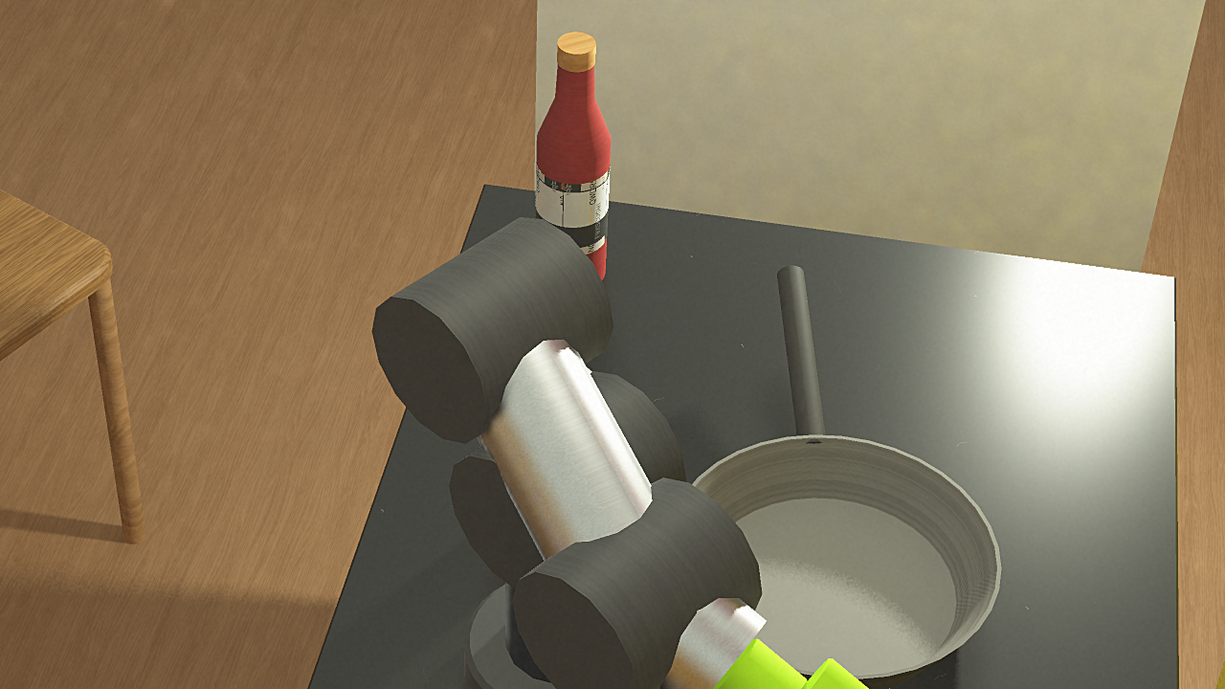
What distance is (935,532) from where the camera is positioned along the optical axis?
1.768 m

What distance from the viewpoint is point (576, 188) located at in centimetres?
190.3

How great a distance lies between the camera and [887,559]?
1757mm

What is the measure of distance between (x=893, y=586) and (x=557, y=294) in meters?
0.405

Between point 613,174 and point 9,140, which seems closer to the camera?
point 613,174

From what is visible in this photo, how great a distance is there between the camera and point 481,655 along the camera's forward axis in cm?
163.4

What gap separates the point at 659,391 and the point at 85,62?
6.988 ft

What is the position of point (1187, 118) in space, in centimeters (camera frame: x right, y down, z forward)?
(91.3, -36.0, 376.0)

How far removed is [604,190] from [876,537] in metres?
0.370

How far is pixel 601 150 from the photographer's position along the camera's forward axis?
74.48 inches

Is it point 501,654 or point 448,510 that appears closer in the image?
point 501,654

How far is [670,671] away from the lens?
4.665 ft

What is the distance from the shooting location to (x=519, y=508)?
58.11 inches

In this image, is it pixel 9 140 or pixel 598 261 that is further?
pixel 9 140

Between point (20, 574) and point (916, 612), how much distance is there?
1.566 metres

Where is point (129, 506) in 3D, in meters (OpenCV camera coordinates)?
(-0.602, 0.202, 2.952)

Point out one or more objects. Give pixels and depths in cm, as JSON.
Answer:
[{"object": "pan", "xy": [854, 537], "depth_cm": 177.3}]

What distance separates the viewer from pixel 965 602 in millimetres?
1714
